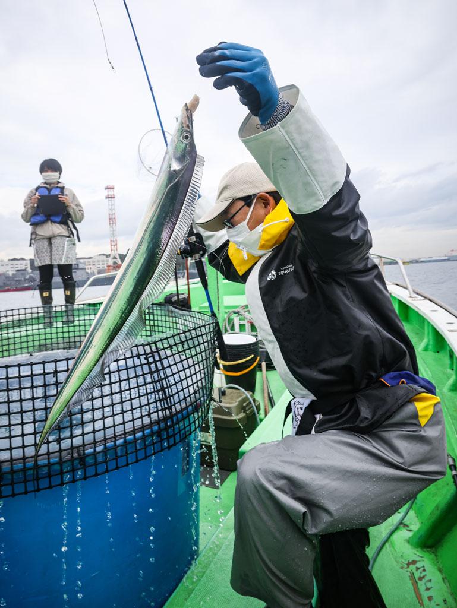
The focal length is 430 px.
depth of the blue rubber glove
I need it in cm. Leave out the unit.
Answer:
97.9
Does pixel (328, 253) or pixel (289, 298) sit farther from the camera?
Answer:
pixel (289, 298)
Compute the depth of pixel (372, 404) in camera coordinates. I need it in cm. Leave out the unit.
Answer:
124.8
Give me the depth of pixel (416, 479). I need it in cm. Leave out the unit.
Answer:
119.2
